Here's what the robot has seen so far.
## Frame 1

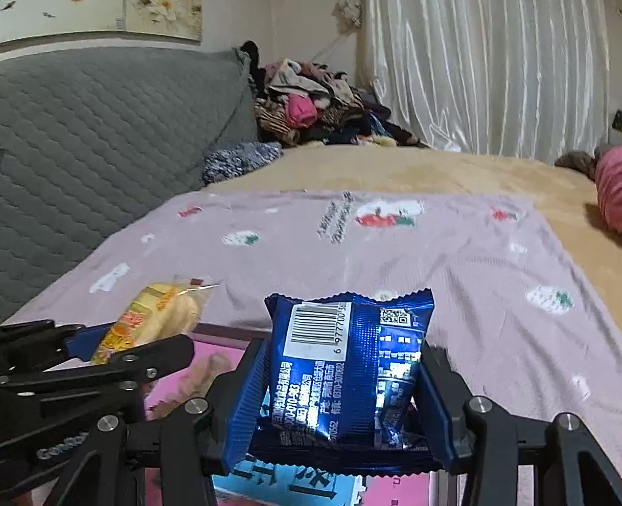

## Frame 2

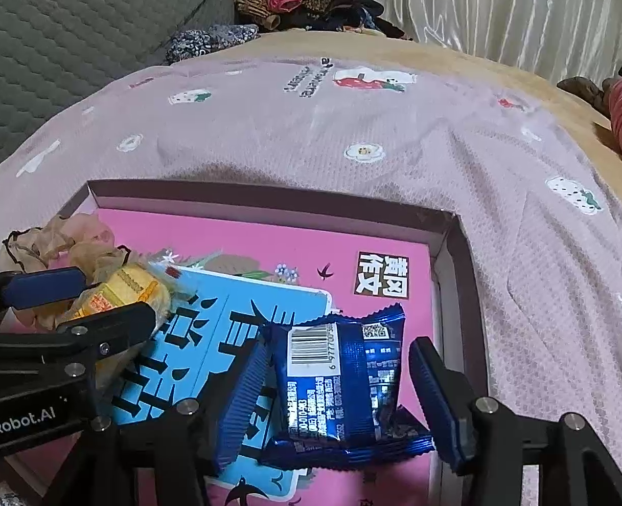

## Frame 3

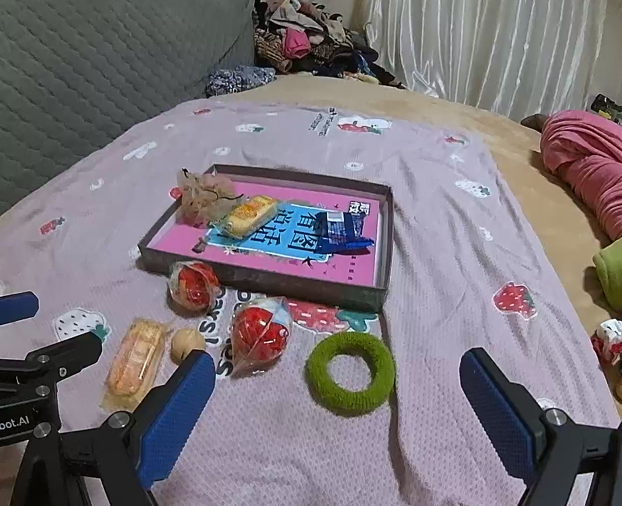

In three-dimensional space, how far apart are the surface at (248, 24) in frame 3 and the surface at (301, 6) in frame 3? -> 0.5 metres
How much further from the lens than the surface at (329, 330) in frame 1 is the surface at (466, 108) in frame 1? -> 1.8 metres
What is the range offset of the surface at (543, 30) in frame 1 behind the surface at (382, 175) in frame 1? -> 0.5 metres
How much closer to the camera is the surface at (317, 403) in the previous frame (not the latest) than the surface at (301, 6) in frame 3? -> 1.5 metres
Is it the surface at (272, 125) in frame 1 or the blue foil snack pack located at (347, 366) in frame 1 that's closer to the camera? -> the blue foil snack pack located at (347, 366) in frame 1
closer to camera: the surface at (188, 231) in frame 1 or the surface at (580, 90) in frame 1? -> the surface at (188, 231) in frame 1
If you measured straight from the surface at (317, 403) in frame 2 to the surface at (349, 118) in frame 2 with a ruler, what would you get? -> 0.3 metres
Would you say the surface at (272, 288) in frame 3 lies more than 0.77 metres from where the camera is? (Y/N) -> N
